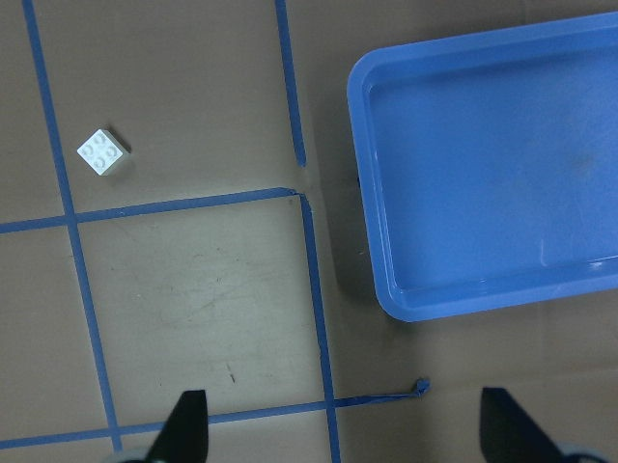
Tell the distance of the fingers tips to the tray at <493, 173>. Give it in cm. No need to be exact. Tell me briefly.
Looks like 37 cm.
